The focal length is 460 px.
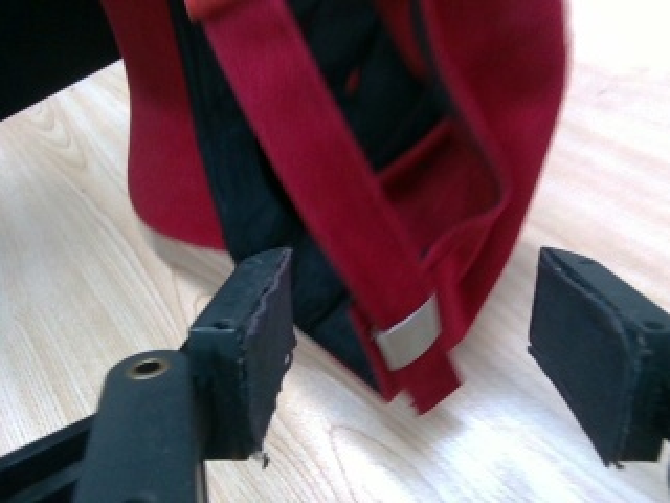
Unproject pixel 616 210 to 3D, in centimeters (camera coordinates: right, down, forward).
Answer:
(13.3, -1.9, 20.3)

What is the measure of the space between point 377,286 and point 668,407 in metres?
0.066

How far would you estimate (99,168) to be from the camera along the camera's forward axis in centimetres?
32.9

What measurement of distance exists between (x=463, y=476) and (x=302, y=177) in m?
0.115

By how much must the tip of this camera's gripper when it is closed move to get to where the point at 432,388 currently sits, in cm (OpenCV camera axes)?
(1.4, 3.9, 3.7)

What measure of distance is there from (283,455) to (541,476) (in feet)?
0.297

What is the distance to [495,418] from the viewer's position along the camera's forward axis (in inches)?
6.29

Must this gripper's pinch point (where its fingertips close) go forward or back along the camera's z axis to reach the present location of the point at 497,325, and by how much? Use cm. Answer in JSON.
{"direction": "forward", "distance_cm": 7.0}

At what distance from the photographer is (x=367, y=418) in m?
0.171

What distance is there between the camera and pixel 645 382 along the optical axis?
2.59 inches

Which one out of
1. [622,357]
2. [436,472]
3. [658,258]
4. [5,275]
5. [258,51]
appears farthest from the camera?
[5,275]

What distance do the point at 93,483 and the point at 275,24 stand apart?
0.304ft

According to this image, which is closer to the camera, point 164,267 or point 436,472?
point 436,472

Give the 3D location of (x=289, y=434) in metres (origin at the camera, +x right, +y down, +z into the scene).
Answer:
(-0.017, 0.070, 0.175)

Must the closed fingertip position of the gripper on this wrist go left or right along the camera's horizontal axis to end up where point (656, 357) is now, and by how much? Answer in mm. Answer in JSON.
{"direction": "right", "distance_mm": 30}

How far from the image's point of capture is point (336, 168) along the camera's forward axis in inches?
4.24

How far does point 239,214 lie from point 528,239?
0.136 meters

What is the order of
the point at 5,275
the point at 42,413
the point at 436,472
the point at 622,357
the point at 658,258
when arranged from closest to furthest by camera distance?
the point at 622,357
the point at 436,472
the point at 658,258
the point at 42,413
the point at 5,275

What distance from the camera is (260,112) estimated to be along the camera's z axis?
105 mm

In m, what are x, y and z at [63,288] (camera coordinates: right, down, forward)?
(-0.146, 0.020, 0.259)

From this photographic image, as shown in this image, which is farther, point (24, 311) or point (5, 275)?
point (5, 275)

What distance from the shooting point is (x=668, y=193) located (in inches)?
7.97

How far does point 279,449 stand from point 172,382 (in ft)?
0.395

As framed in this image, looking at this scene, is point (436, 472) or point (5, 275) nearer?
point (436, 472)

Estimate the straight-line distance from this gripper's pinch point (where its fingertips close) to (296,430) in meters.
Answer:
0.095

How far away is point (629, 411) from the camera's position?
0.222ft

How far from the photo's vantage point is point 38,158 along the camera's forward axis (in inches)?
14.08
